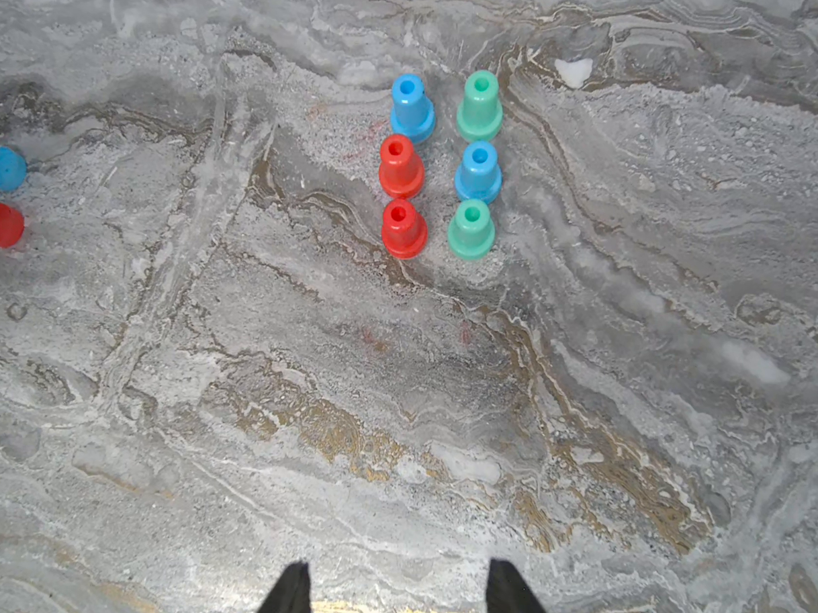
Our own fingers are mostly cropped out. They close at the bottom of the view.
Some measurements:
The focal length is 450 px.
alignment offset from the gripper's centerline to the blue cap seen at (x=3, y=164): left: 26.4 cm / up: 4.8 cm
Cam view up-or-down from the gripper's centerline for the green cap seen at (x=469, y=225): up
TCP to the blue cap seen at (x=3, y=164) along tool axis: 24.6 cm
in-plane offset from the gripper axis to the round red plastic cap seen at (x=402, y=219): left: 0.2 cm / up: 3.2 cm
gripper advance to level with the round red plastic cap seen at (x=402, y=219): 17.3 cm
